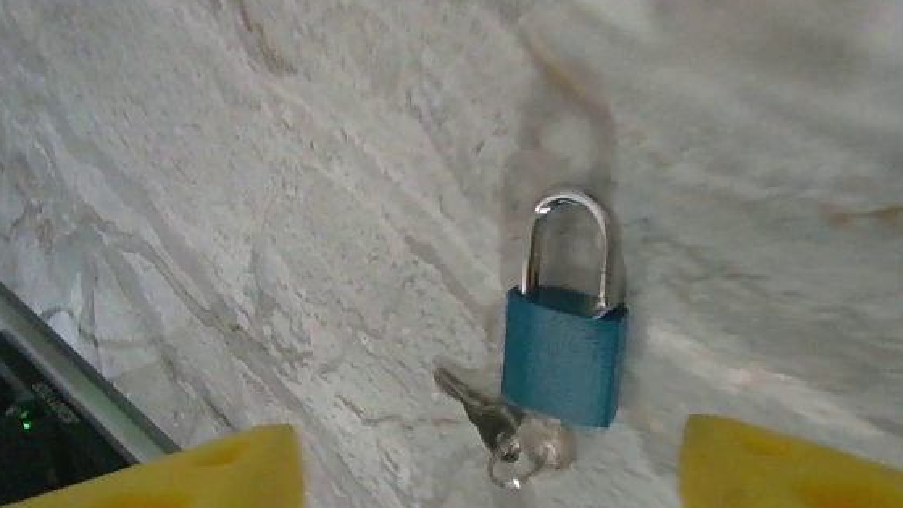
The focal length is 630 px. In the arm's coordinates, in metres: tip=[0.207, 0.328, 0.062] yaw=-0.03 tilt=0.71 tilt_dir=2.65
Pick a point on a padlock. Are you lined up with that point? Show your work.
Padlock: pixel (566, 334)
Spot straight below the gripper: (609, 368)
Error right in the image ≈ -0.008 m
Error up in the image ≈ 0.006 m
Image right, in the arm's axes = (cos(yaw), sin(yaw)) = (cos(-0.03), sin(-0.03)) = (1.000, -0.030)
Image up, in the arm's axes = (-sin(yaw), cos(yaw)) = (0.030, 1.000)
Move = error right × image right + error up × image up = -0.008 × (1.000, -0.030) + 0.006 × (0.030, 1.000) = (-0.008, 0.006) m
Goal = tip + move = (0.207, 0.328) + (-0.008, 0.006) = (0.199, 0.334) m
Length of the move = √((-0.008)² + 0.006²) = 0.010 m
Lined up (within 0.02 m)? 0.010 < 0.02, so yes
